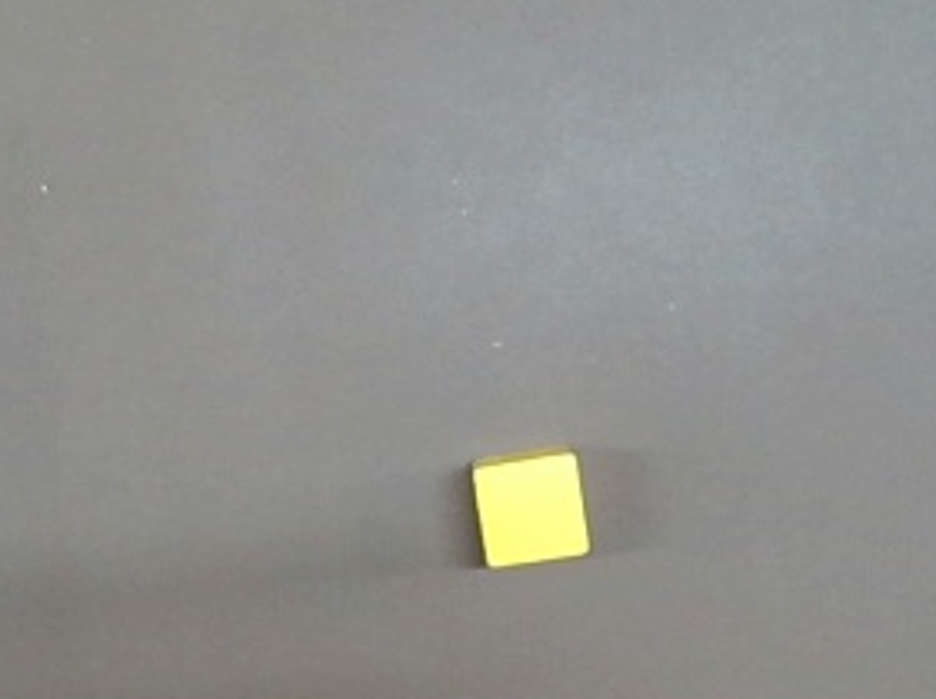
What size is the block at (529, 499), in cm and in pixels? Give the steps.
Actual size ≈ 5.4 cm
Edge pixels: (523, 453), (538, 562)
Size in pixels = √((538 − 523)² + (562 − 453)²) = 110 px
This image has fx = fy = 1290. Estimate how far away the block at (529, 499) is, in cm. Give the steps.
Distance from the camera = focal length × actual size / size in pixels = 1290 × 5.4 / 110 = 63.3 cm
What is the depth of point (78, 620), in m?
0.692
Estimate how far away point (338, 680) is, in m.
0.689
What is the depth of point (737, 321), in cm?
64.8
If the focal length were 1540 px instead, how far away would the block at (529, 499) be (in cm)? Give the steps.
Distance from the camera = focal length × actual size / size in pixels = 1540 × 5.4 / 110 = 75.6 cm
